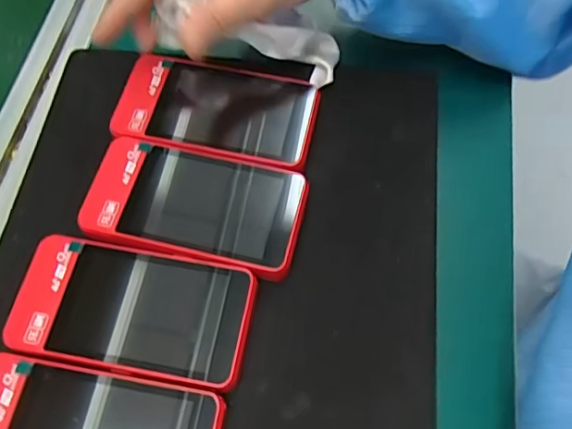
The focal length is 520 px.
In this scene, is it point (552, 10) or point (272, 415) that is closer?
point (272, 415)

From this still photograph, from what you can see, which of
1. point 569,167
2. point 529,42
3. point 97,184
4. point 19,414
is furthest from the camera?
point 569,167

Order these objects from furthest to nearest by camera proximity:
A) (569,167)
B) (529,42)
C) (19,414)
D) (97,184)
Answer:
(569,167)
(529,42)
(97,184)
(19,414)

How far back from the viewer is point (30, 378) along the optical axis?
0.814ft

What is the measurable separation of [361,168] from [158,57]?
0.472 feet

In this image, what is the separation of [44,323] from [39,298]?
0.58 inches

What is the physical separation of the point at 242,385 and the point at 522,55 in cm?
26.1

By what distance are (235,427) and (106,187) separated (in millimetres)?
145

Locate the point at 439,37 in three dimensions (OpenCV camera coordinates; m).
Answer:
(0.094, -0.109, 0.319)

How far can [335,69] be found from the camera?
1.110 ft

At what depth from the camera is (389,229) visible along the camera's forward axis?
0.291 metres

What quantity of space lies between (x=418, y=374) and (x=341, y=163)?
0.412 ft

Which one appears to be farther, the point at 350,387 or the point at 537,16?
the point at 537,16

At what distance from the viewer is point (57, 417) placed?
24.2cm

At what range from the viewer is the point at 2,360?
0.825 ft

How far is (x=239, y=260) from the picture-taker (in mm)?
270

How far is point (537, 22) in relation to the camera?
0.315 metres

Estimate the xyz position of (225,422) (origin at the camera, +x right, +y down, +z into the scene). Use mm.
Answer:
(-29, 99, 248)

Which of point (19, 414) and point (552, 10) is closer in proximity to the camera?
point (19, 414)

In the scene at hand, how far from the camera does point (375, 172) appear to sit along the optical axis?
305mm

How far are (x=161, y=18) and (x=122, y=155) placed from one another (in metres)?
0.083

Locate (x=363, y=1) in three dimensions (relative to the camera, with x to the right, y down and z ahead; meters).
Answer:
(0.043, -0.119, 0.289)

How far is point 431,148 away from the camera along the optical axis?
312 millimetres
